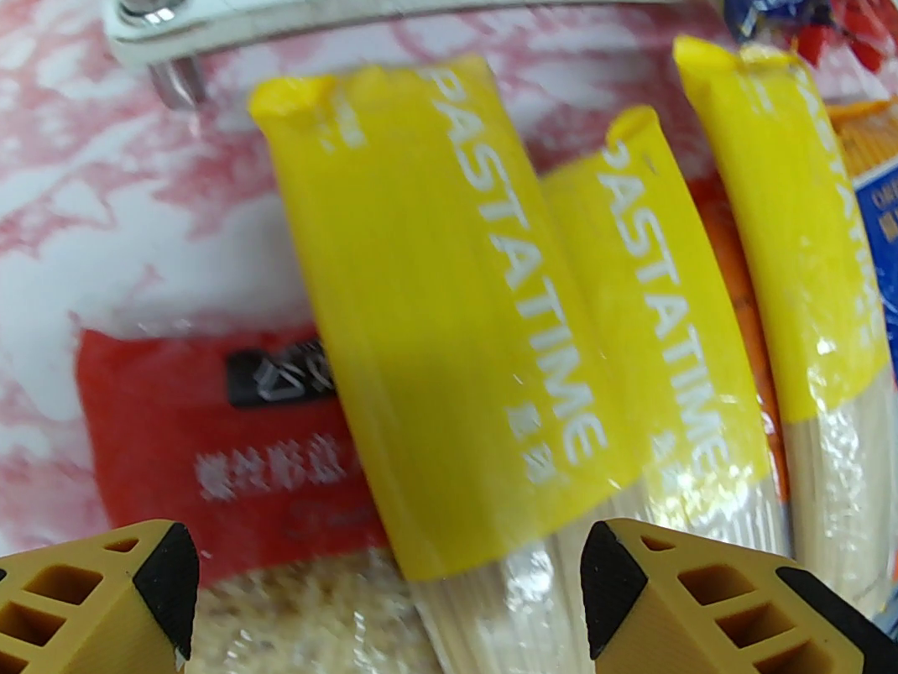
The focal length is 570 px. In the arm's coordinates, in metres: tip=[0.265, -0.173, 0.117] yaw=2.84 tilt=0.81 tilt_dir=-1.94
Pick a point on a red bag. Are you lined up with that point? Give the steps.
Red bag: pixel (199, 413)
Spot straight below the gripper: (344, 511)
Error right in the picture ≈ -0.043 m
Error up in the picture ≈ 0.027 m
Picture right, in the arm's axes = (cos(yaw), sin(yaw)) = (cos(2.84), sin(2.84)) = (-0.955, 0.297)
Picture up, in the arm's axes = (-sin(yaw), cos(yaw)) = (-0.297, -0.955)
Move = error right × picture right + error up × picture up = -0.043 × (-0.955, 0.297) + 0.027 × (-0.297, -0.955) = (0.033, -0.039) m
Goal = tip + move = (0.265, -0.173) + (0.033, -0.039) = (0.298, -0.212) m
Length of the move = √(0.033² + (-0.039)²) = 0.051 m
Lined up (within 0.02 m)? 0.051 ≥ 0.02, so no
